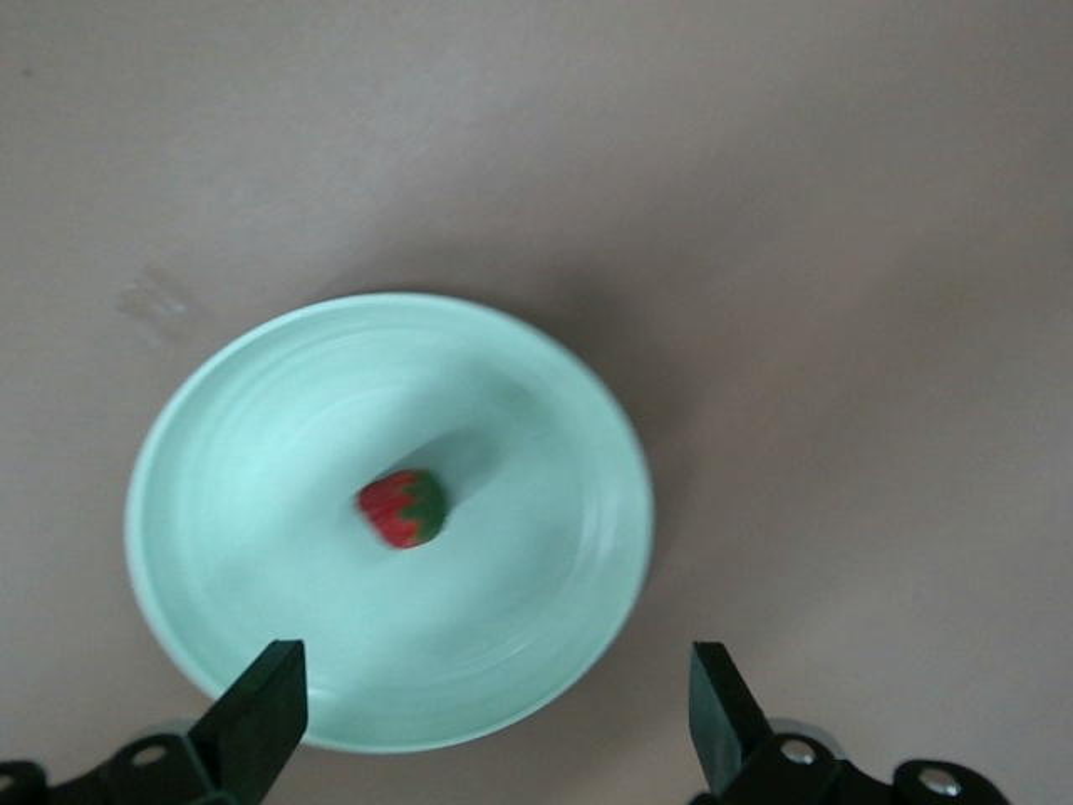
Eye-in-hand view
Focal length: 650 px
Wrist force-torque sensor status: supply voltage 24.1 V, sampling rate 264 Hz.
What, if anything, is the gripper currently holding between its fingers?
The gripper is not holding anything between its fingers.
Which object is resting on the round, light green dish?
A strawberry
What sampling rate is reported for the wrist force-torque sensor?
264 Hz
What's the distance from my viewpoint to the plate located at (570, 487) in mm?
275
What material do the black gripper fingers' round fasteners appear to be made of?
Metal
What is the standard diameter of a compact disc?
A standard compact disc has a diameter of 120 millimetres.
